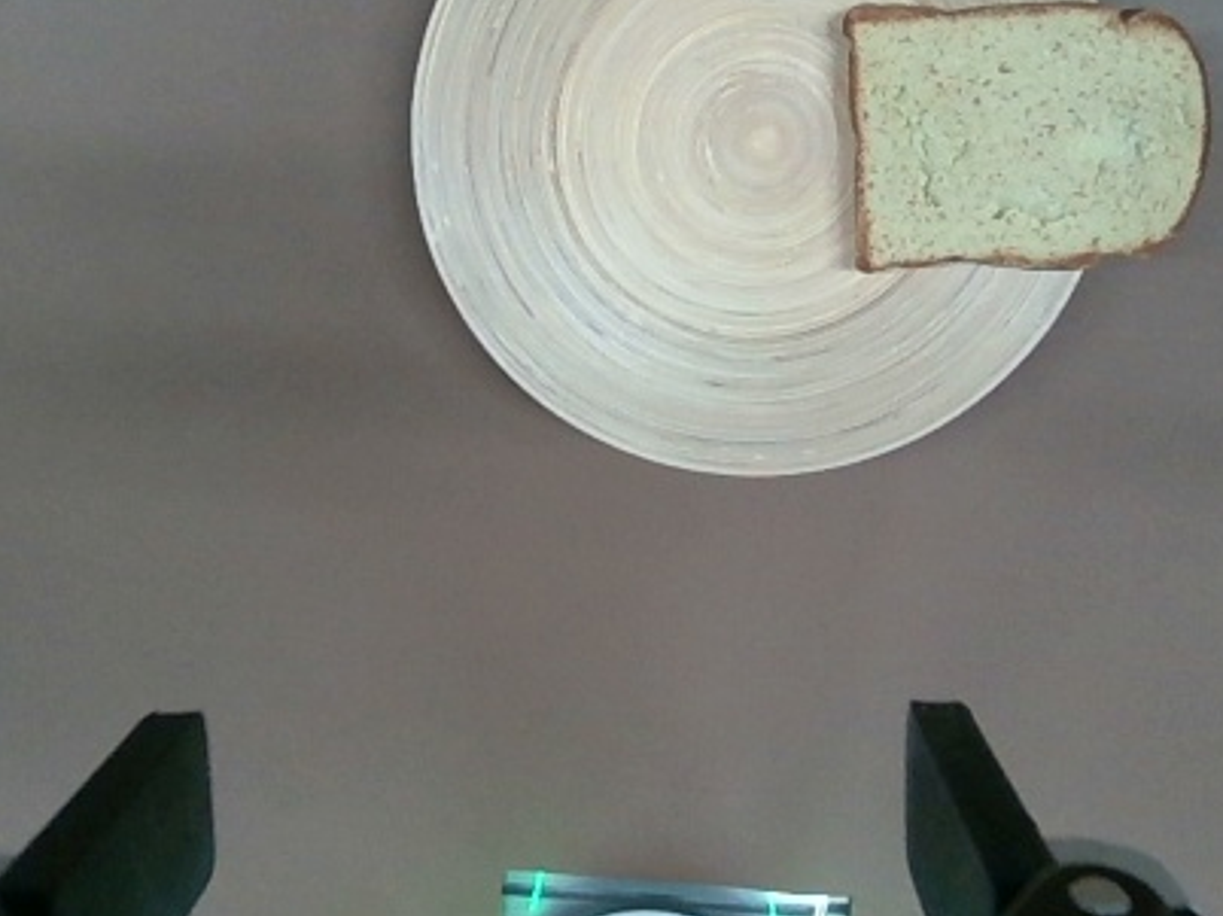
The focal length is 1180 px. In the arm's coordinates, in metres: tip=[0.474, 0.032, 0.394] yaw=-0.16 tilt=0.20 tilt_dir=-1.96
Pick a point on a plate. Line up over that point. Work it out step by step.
Plate: pixel (634, 132)
Spot straight below the gripper: (655, 178)
Gap right in the picture ≈ -0.009 m
Gap up in the picture ≈ 0.021 m
Picture right, in the arm's axes = (cos(yaw), sin(yaw)) = (cos(-0.16), sin(-0.16)) = (0.987, -0.159)
Picture up, in the arm's axes = (-sin(yaw), cos(yaw)) = (0.159, 0.987)
Move = gap right × picture right + gap up × picture up = -0.009 × (0.987, -0.159) + 0.021 × (0.159, 0.987) = (-0.006, 0.022) m
Goal = tip + move = (0.474, 0.032) + (-0.006, 0.022) = (0.468, 0.054) m
Length of the move = √((-0.006)² + 0.022²) = 0.023 m
Lined up before moving (within 0.02 m)? 0.023 ≥ 0.02, so no
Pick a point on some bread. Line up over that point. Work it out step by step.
Bread: pixel (1038, 132)
Spot straight below the gripper: (655, 178)
Gap right in the picture ≈ 0.161 m
Gap up in the picture ≈ 0.026 m
Picture right, in the arm's axes = (cos(yaw), sin(yaw)) = (cos(-0.16), sin(-0.16)) = (0.987, -0.159)
Picture up, in the arm's axes = (-sin(yaw), cos(yaw)) = (0.159, 0.987)
Move = gap right × picture right + gap up × picture up = 0.161 × (0.987, -0.159) + 0.026 × (0.159, 0.987) = (0.163, 0.000) m
Goal = tip + move = (0.474, 0.032) + (0.163, 0.000) = (0.637, 0.032) m
Length of the move = √(0.163² + 0.000²) = 0.163 m
Lined up before moving (within 0.02 m)? 0.163 ≥ 0.02, so no
